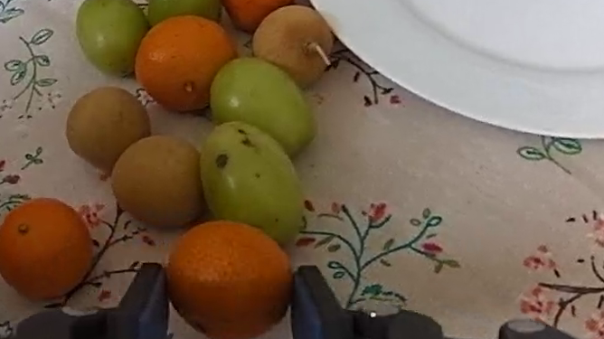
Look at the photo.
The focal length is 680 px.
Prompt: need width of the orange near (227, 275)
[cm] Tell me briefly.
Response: About 2.7cm.

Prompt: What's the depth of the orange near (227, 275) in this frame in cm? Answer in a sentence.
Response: I'd estimate 13.3cm.

